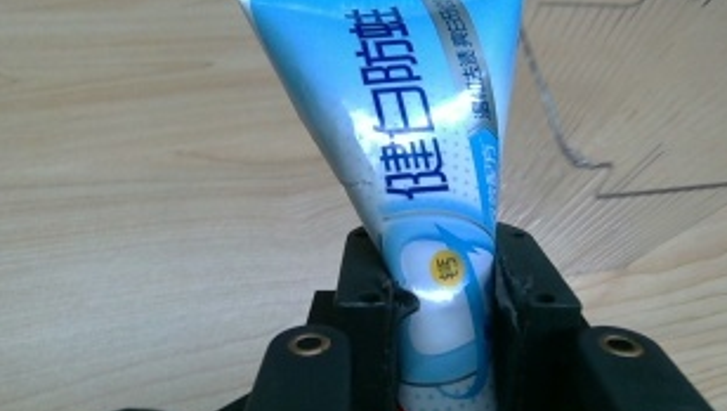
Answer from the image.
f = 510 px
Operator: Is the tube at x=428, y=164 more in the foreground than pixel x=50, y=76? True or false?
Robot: True
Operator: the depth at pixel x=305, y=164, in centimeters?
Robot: That's 26.2 centimeters.
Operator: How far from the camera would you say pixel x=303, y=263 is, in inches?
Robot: 9.2 inches or so.
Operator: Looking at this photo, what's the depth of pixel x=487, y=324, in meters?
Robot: 0.087 meters.
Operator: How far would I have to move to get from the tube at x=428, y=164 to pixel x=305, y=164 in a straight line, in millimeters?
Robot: 176 millimeters
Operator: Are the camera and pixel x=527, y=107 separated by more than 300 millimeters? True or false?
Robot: False
